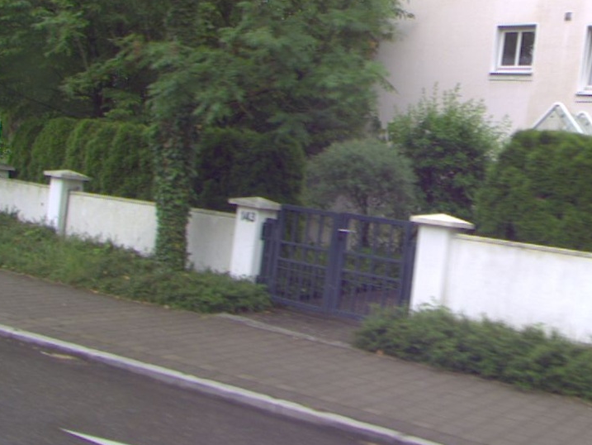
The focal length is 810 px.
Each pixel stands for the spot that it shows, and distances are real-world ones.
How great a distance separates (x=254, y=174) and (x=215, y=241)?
0.97m

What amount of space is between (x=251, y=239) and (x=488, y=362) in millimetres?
3900

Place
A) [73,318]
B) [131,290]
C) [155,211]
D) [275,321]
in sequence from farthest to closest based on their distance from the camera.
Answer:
[155,211] → [131,290] → [275,321] → [73,318]

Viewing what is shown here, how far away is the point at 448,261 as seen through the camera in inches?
337

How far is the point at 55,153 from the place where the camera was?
1393 centimetres

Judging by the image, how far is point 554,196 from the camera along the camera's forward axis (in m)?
8.21

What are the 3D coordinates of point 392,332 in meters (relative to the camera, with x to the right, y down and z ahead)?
(0.96, 1.04, 7.97)

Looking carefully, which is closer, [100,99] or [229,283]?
[229,283]

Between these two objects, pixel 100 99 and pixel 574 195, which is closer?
pixel 574 195

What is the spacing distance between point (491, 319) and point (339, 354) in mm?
1608

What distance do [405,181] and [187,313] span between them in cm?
414

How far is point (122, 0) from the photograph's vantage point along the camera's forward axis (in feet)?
46.6

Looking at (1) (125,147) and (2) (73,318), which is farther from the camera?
(1) (125,147)

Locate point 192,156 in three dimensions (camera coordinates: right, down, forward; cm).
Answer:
(-124, -78, 1045)

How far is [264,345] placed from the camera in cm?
806

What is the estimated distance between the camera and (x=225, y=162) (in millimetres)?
11197

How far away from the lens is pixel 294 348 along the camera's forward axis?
7.93 metres

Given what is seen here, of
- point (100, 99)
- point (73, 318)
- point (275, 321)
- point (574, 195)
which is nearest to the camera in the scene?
point (574, 195)

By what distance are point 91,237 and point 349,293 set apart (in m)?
3.91

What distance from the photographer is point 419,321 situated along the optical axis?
8074 millimetres

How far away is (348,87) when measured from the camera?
335 inches

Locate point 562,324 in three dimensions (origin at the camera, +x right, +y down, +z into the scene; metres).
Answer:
(2.62, 0.97, 7.73)

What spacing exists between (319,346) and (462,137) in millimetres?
5771
